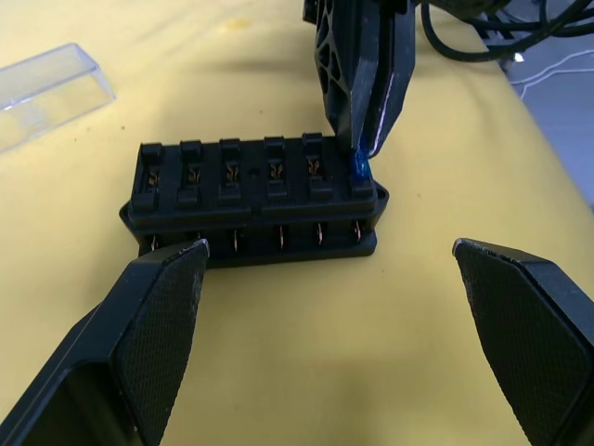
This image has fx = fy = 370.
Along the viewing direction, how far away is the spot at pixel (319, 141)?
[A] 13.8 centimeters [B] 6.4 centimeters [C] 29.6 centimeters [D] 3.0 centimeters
[A] 13.8 centimeters

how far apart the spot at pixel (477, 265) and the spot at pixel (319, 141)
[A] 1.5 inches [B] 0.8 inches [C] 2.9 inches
[C] 2.9 inches

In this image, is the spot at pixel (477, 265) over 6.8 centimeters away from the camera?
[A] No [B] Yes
[B] Yes

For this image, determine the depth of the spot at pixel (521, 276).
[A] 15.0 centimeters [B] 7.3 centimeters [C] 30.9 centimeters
[B] 7.3 centimeters

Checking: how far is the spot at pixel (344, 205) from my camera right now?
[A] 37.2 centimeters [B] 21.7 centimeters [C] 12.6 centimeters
[C] 12.6 centimeters

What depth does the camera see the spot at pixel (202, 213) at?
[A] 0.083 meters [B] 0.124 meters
[B] 0.124 meters

